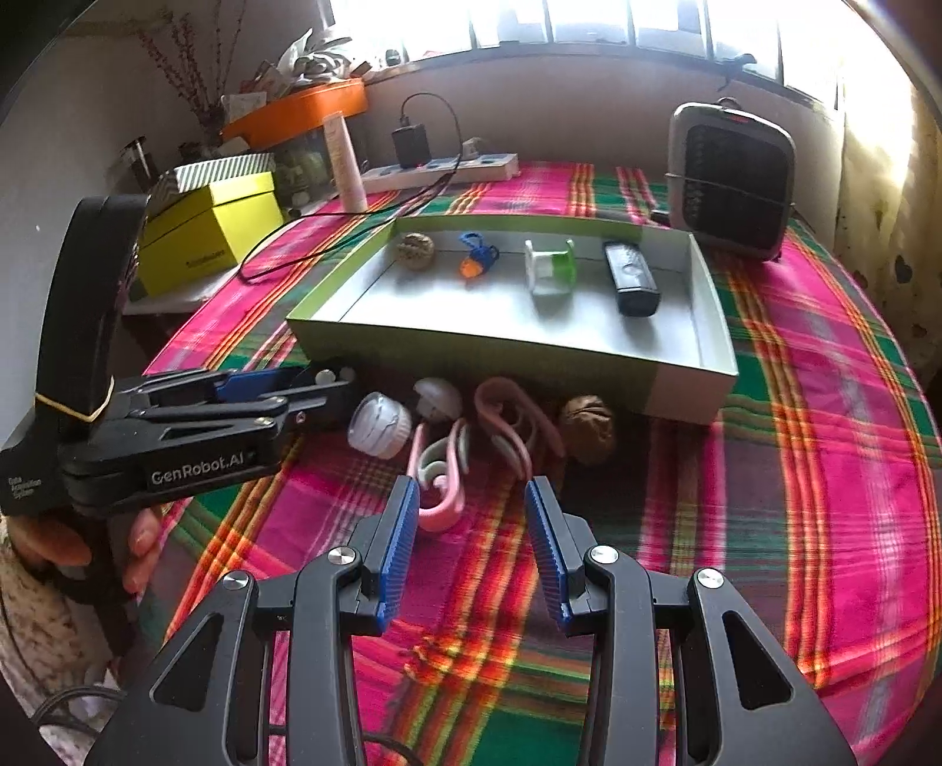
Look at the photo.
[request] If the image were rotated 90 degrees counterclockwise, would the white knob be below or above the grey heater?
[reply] below
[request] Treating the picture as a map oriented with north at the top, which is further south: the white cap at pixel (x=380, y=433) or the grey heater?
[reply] the white cap
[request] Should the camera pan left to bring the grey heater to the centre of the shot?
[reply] no
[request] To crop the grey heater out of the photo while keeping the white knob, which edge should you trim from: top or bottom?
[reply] top
